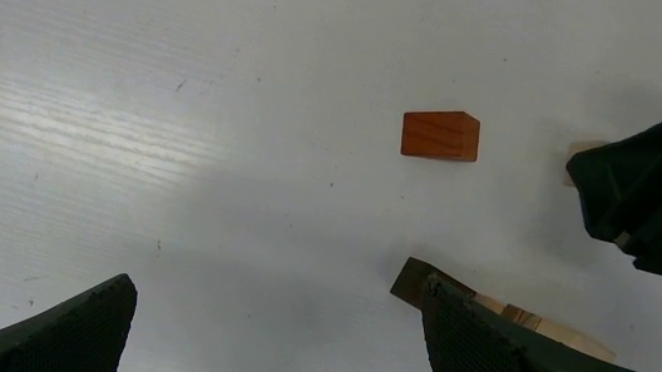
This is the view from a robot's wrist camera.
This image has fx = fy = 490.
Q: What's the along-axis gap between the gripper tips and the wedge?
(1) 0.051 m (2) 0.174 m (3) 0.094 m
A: (2)
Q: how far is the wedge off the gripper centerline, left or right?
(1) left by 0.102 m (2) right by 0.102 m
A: (2)
